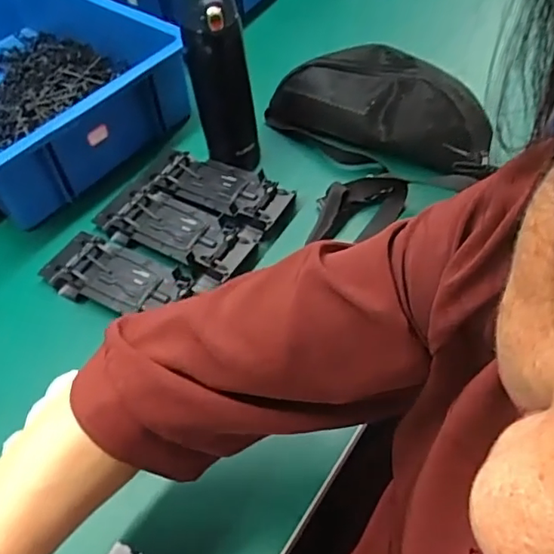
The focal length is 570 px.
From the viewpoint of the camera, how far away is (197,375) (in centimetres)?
33.7

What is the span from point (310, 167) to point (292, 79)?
0.12 m

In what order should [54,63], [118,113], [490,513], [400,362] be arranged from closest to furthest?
[490,513] < [400,362] < [118,113] < [54,63]

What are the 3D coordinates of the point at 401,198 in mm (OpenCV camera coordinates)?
(138, -88, 637)

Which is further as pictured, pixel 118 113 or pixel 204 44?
pixel 118 113

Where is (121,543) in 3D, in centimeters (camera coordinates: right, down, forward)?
(-12.2, 20.9, 44.8)

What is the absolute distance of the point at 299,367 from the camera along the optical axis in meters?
0.32

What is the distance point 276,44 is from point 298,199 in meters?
0.54

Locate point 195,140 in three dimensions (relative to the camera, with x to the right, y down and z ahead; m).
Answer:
(-0.106, -0.177, 0.737)

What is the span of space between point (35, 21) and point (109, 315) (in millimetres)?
582

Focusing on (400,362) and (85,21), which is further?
(85,21)

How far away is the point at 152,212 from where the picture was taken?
0.64 m

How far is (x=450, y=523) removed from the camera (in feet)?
1.00

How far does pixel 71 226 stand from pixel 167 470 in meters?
0.39

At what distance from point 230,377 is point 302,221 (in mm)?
334

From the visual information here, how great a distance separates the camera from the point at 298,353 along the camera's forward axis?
316 millimetres

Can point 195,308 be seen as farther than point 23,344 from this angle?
No

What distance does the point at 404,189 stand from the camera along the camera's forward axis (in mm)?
632

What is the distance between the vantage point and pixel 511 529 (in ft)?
0.29

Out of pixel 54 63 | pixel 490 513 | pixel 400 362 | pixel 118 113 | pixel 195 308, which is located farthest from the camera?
pixel 54 63

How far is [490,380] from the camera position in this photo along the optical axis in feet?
0.86

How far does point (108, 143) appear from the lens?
70.0 cm

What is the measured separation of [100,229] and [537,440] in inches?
24.47
